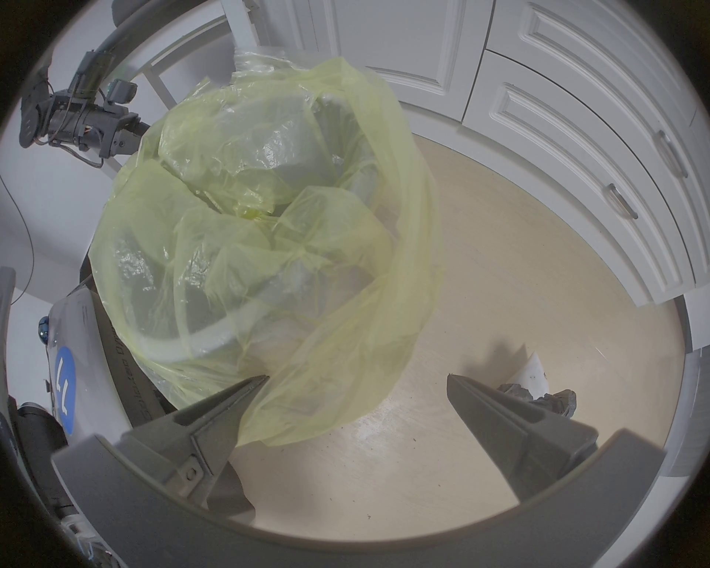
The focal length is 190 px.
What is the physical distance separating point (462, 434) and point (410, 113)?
0.68 m

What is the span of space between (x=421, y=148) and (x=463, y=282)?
1.162 feet

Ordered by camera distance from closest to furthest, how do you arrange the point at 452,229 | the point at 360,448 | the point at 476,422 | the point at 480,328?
the point at 476,422
the point at 360,448
the point at 480,328
the point at 452,229

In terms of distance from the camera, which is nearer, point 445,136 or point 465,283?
point 465,283

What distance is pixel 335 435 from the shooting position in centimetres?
24.4

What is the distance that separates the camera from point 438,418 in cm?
24.1

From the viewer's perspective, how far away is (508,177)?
35.9 centimetres

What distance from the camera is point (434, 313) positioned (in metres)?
0.29

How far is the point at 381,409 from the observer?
9.95 inches

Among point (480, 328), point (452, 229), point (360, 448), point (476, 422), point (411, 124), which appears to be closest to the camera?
point (476, 422)

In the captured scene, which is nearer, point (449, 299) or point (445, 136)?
point (449, 299)

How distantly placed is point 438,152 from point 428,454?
2.049 ft

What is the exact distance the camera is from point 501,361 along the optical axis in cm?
25.7

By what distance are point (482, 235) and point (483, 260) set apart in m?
0.06

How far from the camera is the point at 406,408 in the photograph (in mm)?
251

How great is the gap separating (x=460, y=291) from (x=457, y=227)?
130 mm

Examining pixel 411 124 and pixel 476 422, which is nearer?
pixel 476 422

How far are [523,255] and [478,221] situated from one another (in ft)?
0.39

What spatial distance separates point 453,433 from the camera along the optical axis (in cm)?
23.1

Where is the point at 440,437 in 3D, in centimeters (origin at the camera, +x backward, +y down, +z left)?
(-23.1, 23.6, -13.3)

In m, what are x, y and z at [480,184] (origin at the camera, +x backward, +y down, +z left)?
(-0.365, -0.231, -0.292)

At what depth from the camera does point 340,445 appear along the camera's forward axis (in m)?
0.24

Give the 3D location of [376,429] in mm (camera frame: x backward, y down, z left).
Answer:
(-244, 217, -33)
